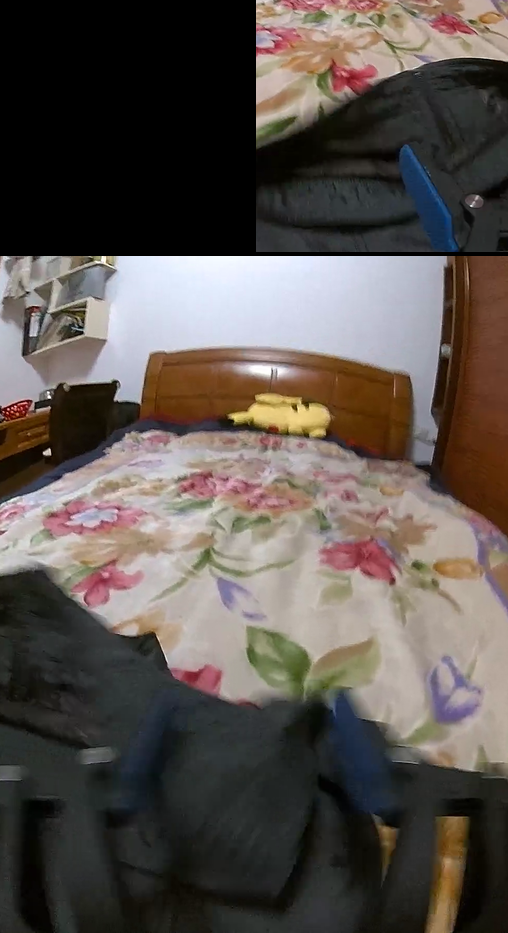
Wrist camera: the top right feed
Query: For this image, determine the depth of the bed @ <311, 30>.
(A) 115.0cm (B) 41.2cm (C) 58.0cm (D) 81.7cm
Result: C
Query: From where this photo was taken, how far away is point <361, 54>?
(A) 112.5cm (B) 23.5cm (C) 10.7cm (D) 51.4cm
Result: D
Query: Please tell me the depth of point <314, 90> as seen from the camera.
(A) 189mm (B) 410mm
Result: B
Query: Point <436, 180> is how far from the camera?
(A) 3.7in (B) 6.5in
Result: A
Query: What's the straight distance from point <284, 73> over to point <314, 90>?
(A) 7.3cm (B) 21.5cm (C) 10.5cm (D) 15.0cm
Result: A
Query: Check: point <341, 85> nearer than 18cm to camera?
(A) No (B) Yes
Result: A
